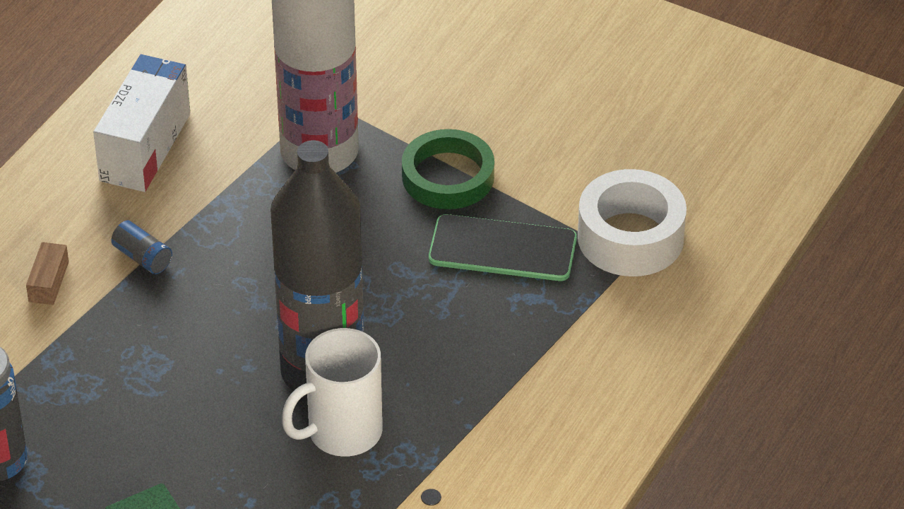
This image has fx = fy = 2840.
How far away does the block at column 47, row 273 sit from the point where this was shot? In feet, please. About 9.9 feet.
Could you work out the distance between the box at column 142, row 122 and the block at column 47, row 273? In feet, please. About 0.7 feet.
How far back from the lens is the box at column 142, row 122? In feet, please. About 10.2 feet.
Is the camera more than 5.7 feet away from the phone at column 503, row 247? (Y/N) Y.
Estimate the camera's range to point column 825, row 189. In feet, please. About 10.3 feet.
